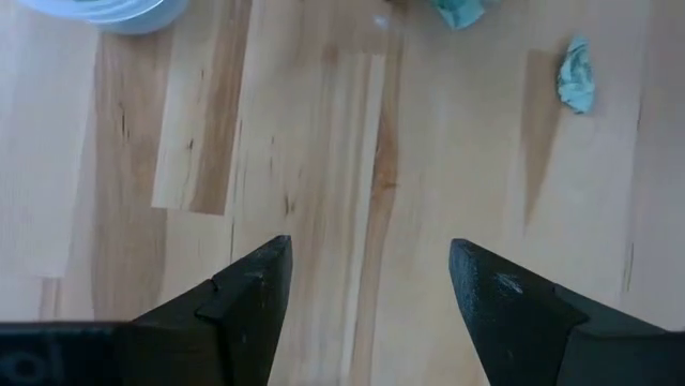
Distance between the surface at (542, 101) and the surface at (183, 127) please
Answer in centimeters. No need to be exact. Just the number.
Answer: 23
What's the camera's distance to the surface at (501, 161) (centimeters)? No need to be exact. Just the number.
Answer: 22
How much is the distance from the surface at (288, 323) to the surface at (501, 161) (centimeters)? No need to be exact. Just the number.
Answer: 17
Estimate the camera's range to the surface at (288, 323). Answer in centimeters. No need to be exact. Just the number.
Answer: 21
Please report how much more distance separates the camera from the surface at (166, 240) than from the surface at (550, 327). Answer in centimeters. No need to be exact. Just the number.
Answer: 14
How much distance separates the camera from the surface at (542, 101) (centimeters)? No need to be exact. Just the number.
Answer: 23
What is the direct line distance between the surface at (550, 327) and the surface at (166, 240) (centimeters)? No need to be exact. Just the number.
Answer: 20
